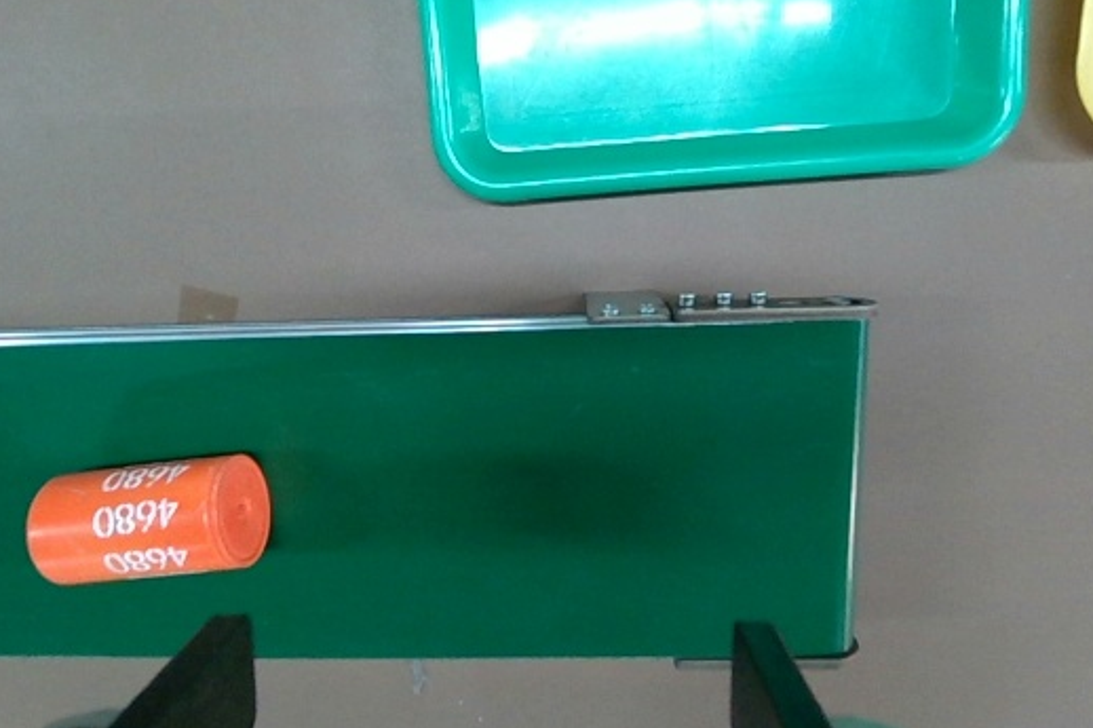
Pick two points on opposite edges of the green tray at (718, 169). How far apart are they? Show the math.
True size ≈ 25.3 cm
Edge pixels: (420, 18), (1028, 18)
Size in the image = 1028 - 420 = 608 px
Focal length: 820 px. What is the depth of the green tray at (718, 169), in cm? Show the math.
Distance from the camera = focal length × true size / size in the image = 820 × 25.3 / 608 = 34.1 cm
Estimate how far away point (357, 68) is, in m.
0.376
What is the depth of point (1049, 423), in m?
0.394
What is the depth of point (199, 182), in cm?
39.2
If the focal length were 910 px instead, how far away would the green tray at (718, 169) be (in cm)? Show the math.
Distance from the camera = focal length × true size / size in the image = 910 × 25.3 / 608 = 37.9 cm
